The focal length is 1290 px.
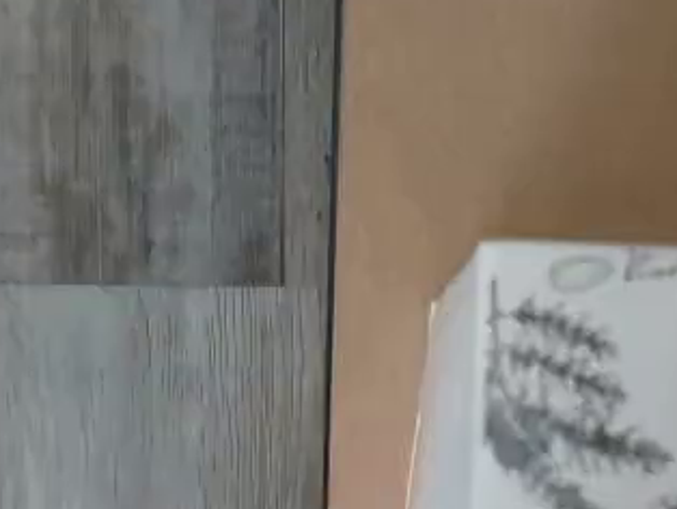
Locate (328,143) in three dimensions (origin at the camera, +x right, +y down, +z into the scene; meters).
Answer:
(-0.003, -0.032, 0.375)

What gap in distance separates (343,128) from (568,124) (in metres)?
0.051

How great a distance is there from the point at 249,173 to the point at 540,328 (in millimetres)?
267

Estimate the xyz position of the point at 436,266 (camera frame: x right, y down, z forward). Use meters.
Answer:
(0.022, 0.003, 0.296)

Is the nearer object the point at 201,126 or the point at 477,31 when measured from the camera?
the point at 477,31

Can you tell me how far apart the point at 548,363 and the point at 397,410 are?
0.183 metres

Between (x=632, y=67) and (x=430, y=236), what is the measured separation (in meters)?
0.060

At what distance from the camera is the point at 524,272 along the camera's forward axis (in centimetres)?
11.5

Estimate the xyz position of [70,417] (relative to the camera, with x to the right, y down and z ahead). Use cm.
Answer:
(-7.6, 4.6, 37.1)

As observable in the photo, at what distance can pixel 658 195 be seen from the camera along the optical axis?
29.5 cm

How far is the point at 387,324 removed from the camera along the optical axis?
0.296m

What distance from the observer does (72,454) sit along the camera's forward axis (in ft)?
1.214

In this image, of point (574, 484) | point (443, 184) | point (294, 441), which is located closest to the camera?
point (574, 484)

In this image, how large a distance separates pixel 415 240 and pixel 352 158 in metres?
0.024

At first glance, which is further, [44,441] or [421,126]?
[44,441]

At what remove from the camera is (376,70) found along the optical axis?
30.1 centimetres

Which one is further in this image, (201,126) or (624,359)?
(201,126)

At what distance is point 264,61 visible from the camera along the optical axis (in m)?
0.377

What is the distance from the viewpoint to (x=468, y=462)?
4.63 inches

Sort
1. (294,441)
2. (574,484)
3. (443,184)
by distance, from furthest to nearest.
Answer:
(294,441)
(443,184)
(574,484)

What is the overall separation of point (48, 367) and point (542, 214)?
15.5 cm

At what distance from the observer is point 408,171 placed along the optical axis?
299 mm

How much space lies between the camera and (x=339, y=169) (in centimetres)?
30.2
